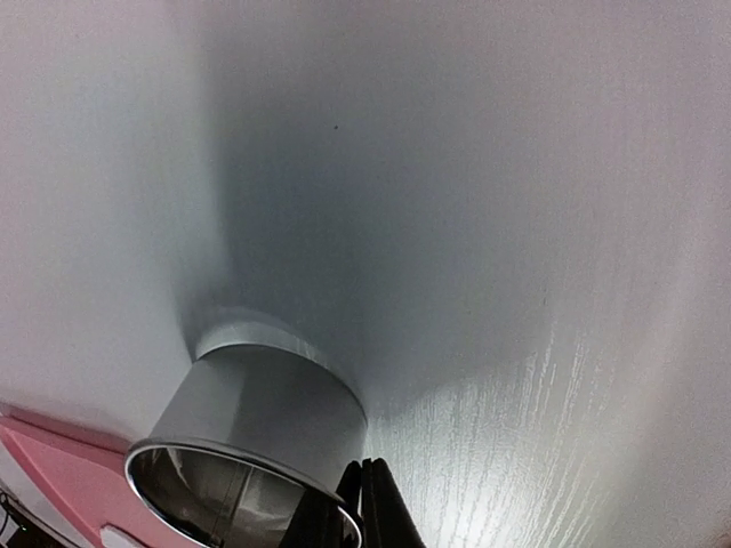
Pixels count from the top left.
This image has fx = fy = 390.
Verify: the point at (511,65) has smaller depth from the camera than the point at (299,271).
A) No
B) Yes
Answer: B
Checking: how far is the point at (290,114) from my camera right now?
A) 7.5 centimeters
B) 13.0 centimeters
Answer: A
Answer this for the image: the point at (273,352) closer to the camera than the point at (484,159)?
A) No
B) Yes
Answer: A
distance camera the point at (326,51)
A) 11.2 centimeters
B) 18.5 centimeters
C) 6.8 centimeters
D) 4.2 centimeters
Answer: C
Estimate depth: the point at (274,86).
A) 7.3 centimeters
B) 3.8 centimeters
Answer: A
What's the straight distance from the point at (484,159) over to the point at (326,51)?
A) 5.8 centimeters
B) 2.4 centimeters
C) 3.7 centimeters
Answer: C
